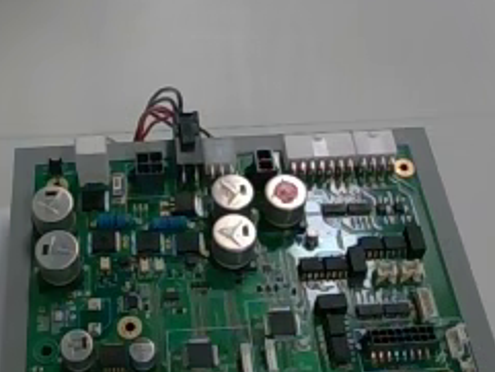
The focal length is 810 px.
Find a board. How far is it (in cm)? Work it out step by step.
Position in the image: (265, 362)
Endpoints: (26, 321), (455, 297)
Size in pixels = √((455 − 26)² + (321 − 297)²) = 430 px
True size ≈ 17.3 cm
Depth = focal length × true size ÷ size in pixels = 810 × 17.3 ÷ 430 = 32.6 cm
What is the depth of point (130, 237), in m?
0.347
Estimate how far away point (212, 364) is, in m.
0.309
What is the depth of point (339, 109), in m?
0.570
